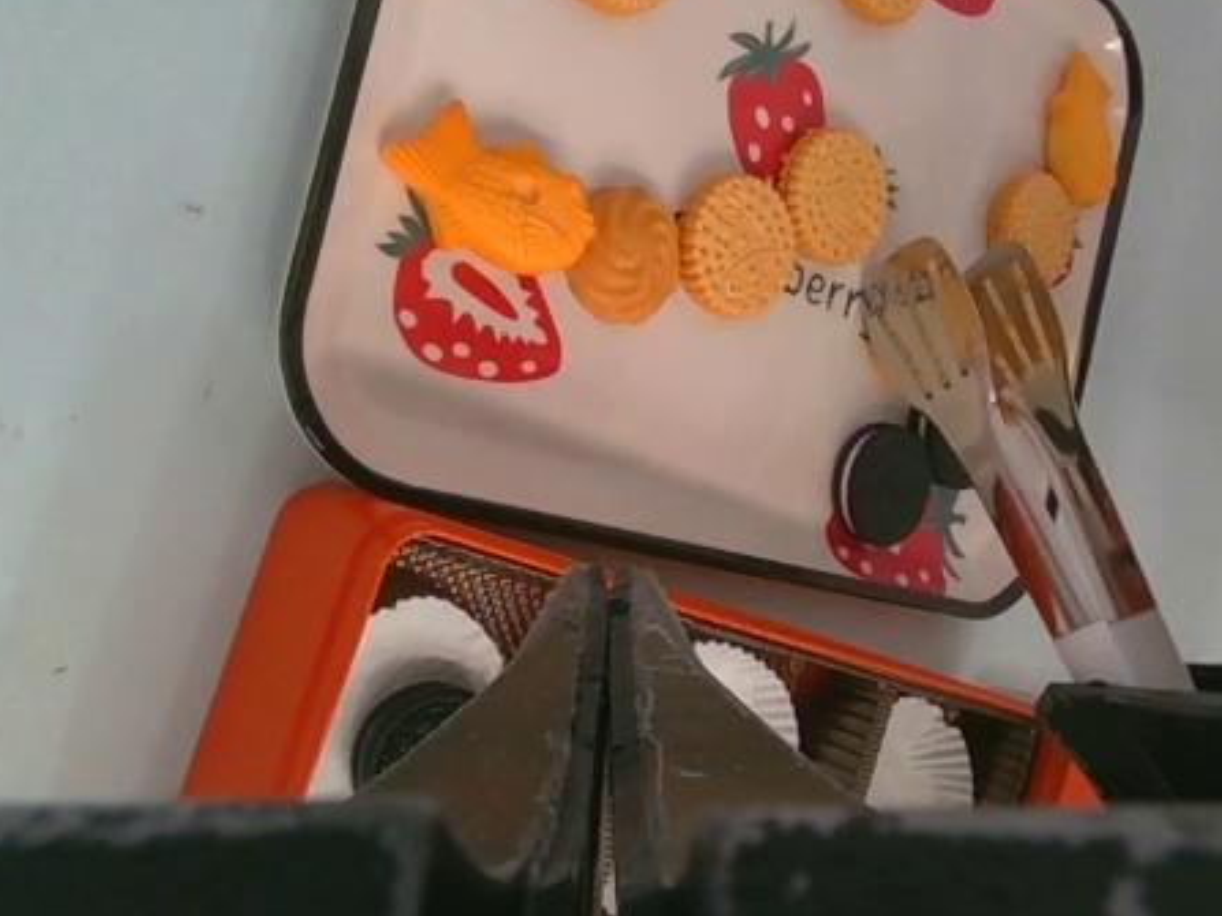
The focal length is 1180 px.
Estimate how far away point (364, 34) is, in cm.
29.4
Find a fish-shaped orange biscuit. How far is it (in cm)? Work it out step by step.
Position in the image: (490, 198)
Edges: (394, 142), (580, 252)
Size in the image = sqrt((580 - 394)**2 + (252 - 142)**2) = 216 px
True size ~ 6.0 cm
Depth = focal length * true size / size in the image = 1180 * 6.0 / 216 = 32.8 cm
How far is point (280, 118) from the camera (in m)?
0.300
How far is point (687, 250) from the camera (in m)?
0.377
